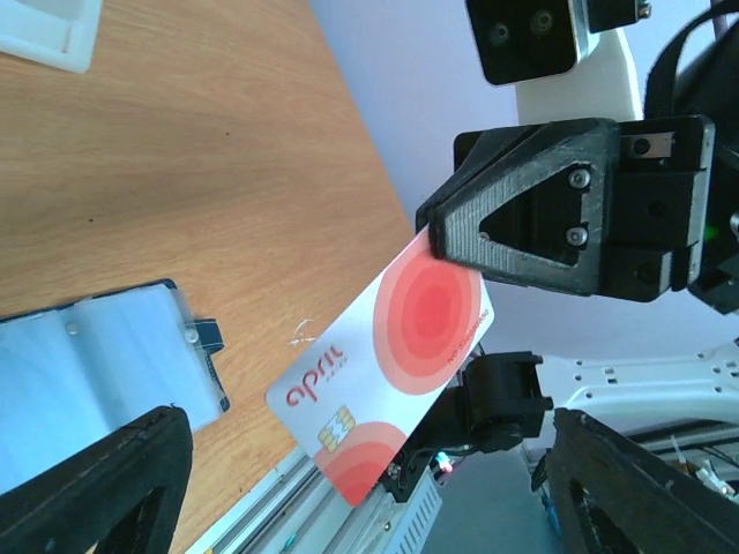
Say which is nearer to the lens: pixel (52, 515) or pixel (196, 345).
Answer: pixel (52, 515)
Which is the closer of the two, pixel (104, 469) or pixel (435, 244)?
Answer: pixel (104, 469)
From the camera's viewpoint, is pixel (86, 456) closer in than pixel (348, 510)? Return a boolean.
Answer: true
What is the depth value of pixel (103, 473)? A rough figure will do.
Answer: about 3 inches
